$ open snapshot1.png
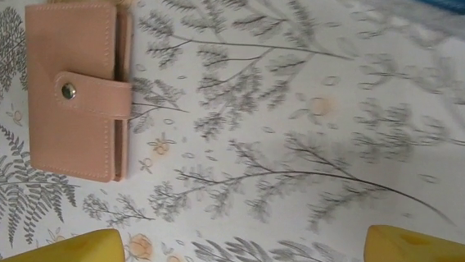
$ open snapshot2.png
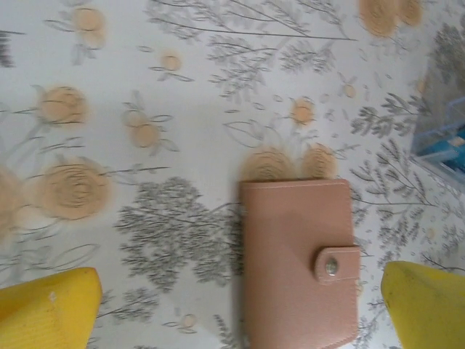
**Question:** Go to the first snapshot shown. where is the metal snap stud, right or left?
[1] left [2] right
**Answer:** [1]

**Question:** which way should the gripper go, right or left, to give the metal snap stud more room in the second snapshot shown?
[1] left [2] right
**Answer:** [1]

